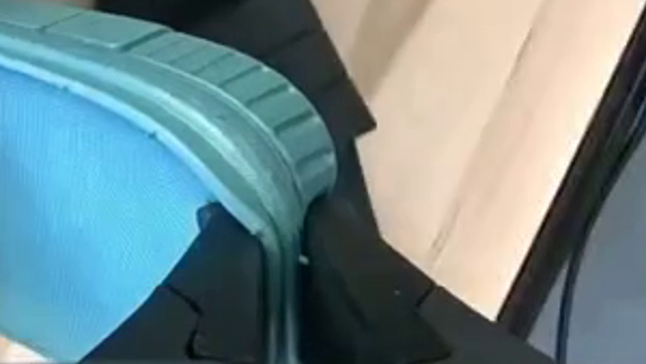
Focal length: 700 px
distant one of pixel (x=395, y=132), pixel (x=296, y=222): Pixel (x=395, y=132).
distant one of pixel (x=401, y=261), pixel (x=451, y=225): Pixel (x=451, y=225).
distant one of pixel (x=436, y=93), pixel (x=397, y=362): Pixel (x=436, y=93).
